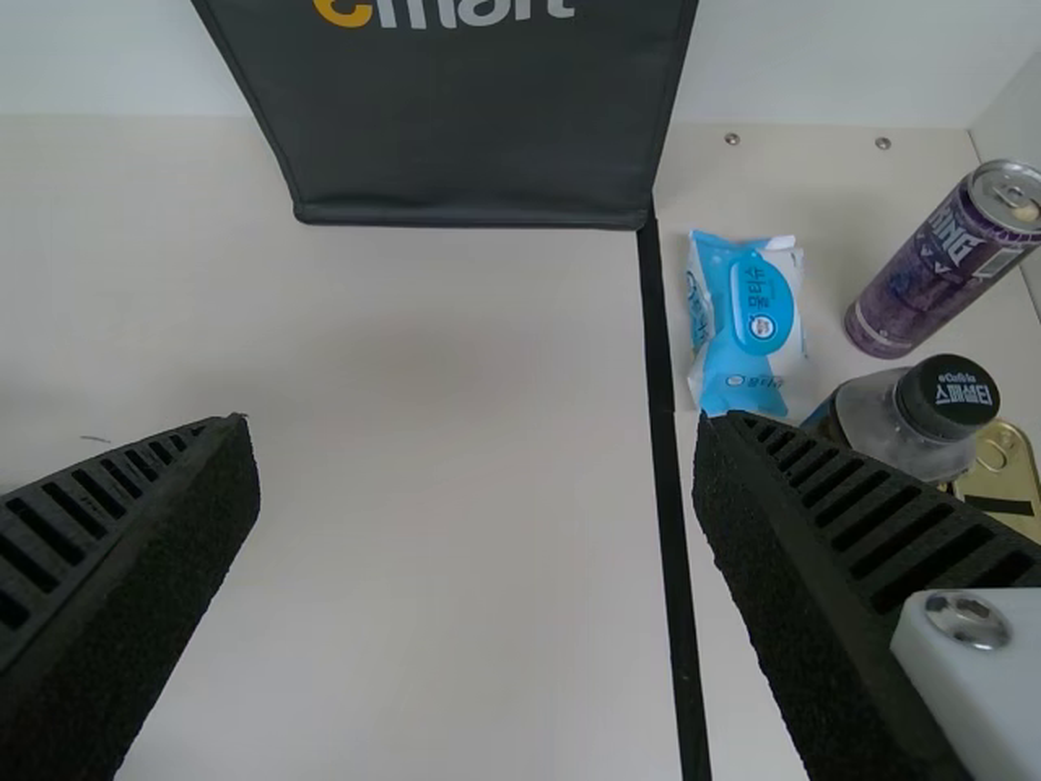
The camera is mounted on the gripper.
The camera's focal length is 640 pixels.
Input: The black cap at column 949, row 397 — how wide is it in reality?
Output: Approx. 4.3 centimetres
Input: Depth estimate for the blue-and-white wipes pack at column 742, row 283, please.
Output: Approx. 44.6 centimetres
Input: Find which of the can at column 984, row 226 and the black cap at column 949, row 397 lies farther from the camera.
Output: The can
